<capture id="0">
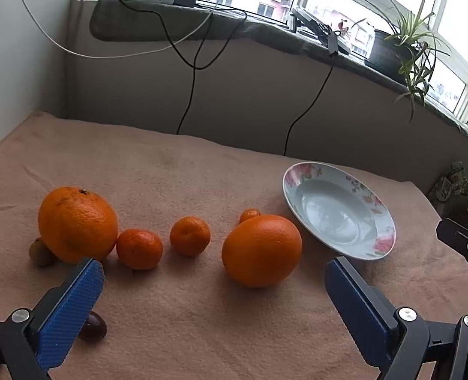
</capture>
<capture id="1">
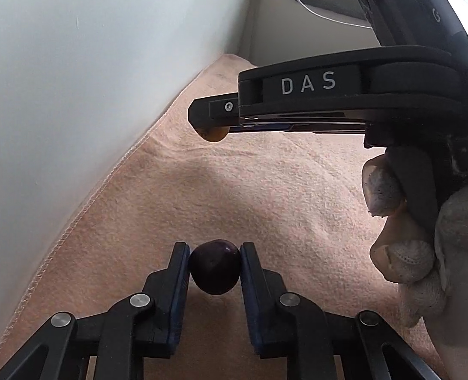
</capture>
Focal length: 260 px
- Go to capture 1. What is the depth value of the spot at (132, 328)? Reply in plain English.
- 6.5 centimetres, roughly.
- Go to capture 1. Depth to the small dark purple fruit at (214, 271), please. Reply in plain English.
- Close to 11.1 centimetres.
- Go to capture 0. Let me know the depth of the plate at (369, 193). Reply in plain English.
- That's 38.0 centimetres.
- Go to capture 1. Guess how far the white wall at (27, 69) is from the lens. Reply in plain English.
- About 6.0 centimetres.
